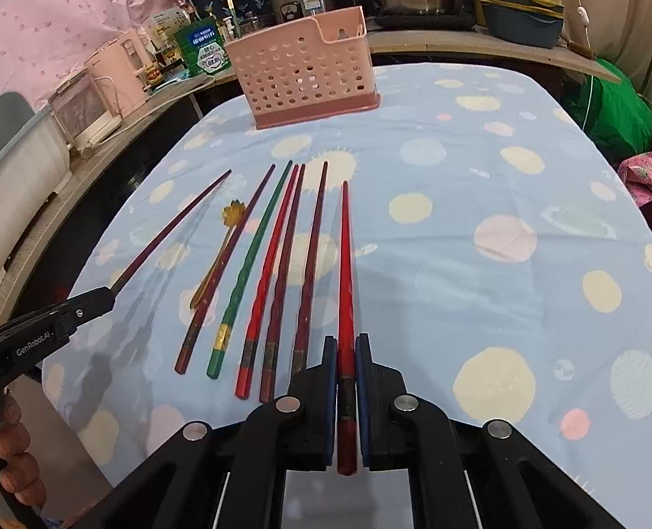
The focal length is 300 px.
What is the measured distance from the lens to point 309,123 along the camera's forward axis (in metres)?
0.376

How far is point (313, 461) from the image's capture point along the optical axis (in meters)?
0.061

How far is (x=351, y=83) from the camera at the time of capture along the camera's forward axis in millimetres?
342

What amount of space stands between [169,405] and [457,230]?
9.79 inches

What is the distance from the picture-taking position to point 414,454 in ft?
0.191

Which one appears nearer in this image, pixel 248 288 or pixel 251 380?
pixel 251 380

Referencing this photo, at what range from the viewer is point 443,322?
0.555ft

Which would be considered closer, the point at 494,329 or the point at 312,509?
the point at 312,509

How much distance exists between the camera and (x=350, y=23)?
1.026 ft

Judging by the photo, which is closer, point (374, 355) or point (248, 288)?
point (374, 355)

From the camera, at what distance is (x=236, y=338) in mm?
202

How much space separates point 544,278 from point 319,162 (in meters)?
0.241

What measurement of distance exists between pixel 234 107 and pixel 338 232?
18.85 inches

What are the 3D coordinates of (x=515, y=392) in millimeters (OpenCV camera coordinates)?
(103, 70, 130)

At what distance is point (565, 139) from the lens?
247mm

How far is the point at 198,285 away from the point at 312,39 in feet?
1.020

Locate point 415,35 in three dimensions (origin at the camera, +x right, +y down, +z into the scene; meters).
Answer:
(0.208, -0.575, 0.564)
